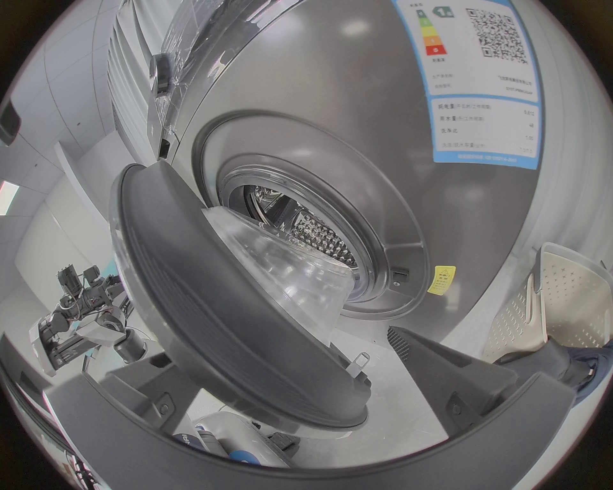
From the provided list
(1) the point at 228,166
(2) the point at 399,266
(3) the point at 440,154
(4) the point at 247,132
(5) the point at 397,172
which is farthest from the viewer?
(1) the point at 228,166

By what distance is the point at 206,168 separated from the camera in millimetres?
216

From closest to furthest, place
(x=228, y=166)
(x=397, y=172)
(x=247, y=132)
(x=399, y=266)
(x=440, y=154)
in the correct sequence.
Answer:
(x=440, y=154), (x=397, y=172), (x=247, y=132), (x=399, y=266), (x=228, y=166)

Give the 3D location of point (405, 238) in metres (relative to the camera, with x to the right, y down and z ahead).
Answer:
(0.082, -0.005, 0.126)

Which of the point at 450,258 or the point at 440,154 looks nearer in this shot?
the point at 440,154

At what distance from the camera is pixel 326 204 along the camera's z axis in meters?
0.154

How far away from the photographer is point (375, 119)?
74mm

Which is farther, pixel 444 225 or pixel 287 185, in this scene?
pixel 287 185

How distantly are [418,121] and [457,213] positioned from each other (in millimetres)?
63

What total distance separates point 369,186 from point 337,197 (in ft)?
0.108

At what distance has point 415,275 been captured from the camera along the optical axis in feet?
0.489

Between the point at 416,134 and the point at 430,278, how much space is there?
0.430 feet

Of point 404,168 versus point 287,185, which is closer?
point 404,168

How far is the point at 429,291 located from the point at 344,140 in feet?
0.551

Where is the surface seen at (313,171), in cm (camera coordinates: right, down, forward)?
(0.5, -6.1, 13.1)

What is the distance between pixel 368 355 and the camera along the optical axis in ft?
1.540

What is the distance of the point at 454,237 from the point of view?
9.7 cm

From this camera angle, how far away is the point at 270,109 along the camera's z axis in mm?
99

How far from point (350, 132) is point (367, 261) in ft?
0.435

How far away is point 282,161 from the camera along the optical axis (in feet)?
0.458

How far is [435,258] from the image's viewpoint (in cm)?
12.0

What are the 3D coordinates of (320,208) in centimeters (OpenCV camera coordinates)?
(1.3, -3.6, 16.3)

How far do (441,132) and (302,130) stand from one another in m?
0.086
